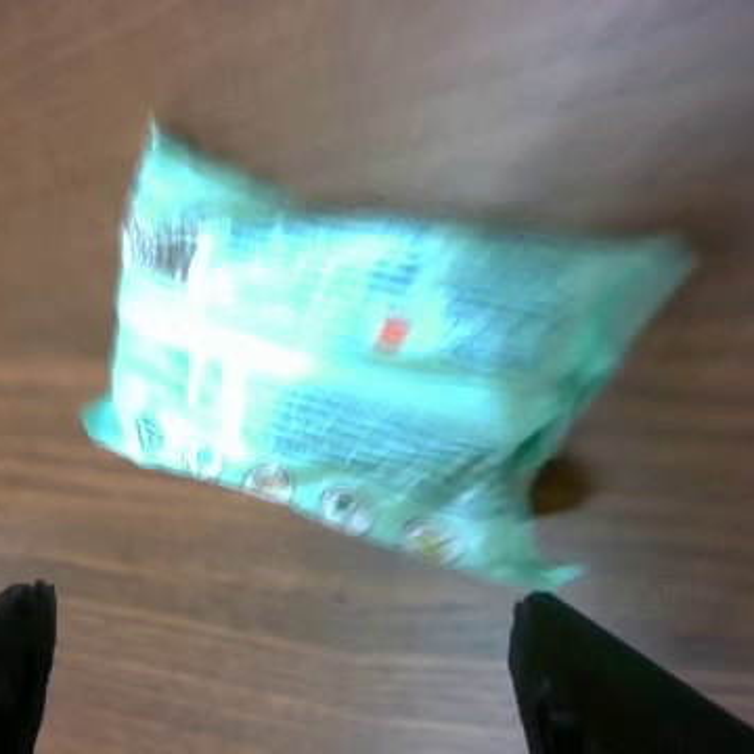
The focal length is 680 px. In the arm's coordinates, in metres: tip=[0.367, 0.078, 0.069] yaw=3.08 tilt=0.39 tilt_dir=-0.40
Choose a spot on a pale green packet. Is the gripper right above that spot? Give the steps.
Pale green packet: pixel (365, 357)
Spot straight below the gripper: (378, 467)
Error right in the image ≈ -0.004 m
Error up in the image ≈ 0.024 m
Image right, in the arm's axes = (cos(yaw), sin(yaw)) = (cos(3.08), sin(3.08)) = (-0.998, 0.062)
Image up, in the arm's axes = (-sin(yaw), cos(yaw)) = (-0.062, -0.998)
Move = error right × image right + error up × image up = -0.004 × (-0.998, 0.062) + 0.024 × (-0.062, -0.998) = (0.003, -0.024) m
Target = tip + move = (0.367, 0.078) + (0.003, -0.024) = (0.370, 0.054) m
Length of the move = √(0.003² + (-0.024)²) = 0.024 m
Lined up (within 0.02 m)? 0.024 ≥ 0.02, so no
